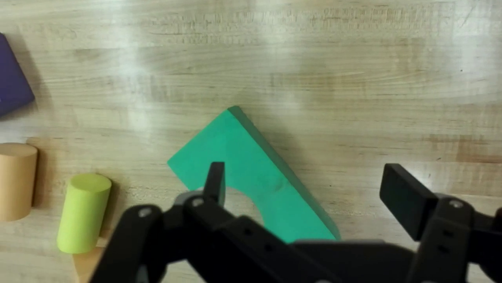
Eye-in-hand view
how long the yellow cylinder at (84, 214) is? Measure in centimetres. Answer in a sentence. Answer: The longest visible dimension of the yellow cylinder at (84, 214) is 8.5 cm.
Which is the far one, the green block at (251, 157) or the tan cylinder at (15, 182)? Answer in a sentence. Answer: Depth comparison of the green block at (251, 157) and the tan cylinder at (15, 182): the farther is the tan cylinder.
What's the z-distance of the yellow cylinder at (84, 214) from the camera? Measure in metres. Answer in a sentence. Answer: From where the picture was taken, the yellow cylinder at (84, 214) is about 0.291 m away.
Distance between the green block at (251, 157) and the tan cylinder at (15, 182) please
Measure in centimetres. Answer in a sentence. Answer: A straight line from the green block at (251, 157) to the tan cylinder at (15, 182) would be 25.8 cm long.
